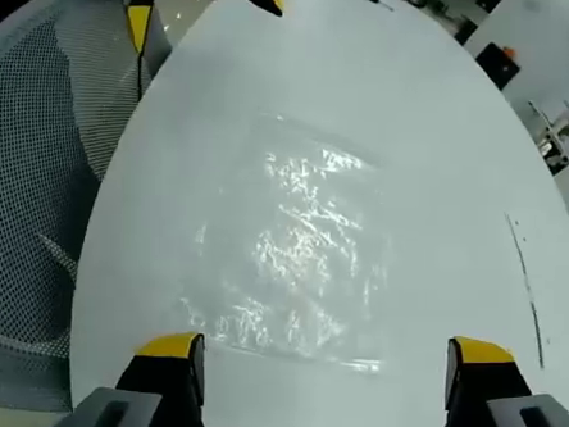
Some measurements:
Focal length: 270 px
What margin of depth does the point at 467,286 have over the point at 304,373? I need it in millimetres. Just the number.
85
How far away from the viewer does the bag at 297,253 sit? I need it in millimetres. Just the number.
229
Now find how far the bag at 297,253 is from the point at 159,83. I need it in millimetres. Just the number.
250
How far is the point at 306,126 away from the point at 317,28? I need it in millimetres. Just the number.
324
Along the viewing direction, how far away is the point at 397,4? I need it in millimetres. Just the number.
1021
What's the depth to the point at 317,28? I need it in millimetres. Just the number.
465
